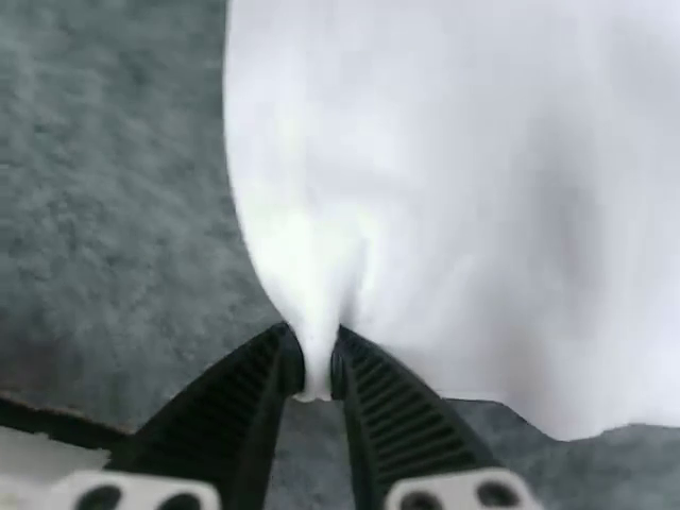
(1) Distance of the surface at 564,414 from the lens (meters)? Just the number.
Solution: 0.130
(2) I want to know how far the surface at 317,231 is from the camera. (in meters) Just the number.
Solution: 0.101
(3) Which is nearer to us in this shot, the surface at 403,245 or the surface at 550,465?
Solution: surface at 403,245
